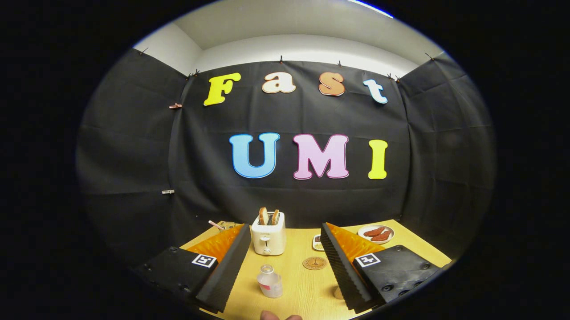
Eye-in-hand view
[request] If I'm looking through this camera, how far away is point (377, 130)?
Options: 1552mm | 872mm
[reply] 872mm
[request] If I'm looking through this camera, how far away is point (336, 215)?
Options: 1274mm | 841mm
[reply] 841mm
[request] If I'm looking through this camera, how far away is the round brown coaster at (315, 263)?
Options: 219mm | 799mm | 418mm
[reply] 418mm
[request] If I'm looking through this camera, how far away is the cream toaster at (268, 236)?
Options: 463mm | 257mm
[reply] 463mm
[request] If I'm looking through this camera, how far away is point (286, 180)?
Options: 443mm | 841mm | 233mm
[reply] 841mm
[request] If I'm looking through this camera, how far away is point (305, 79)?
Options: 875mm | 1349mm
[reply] 875mm
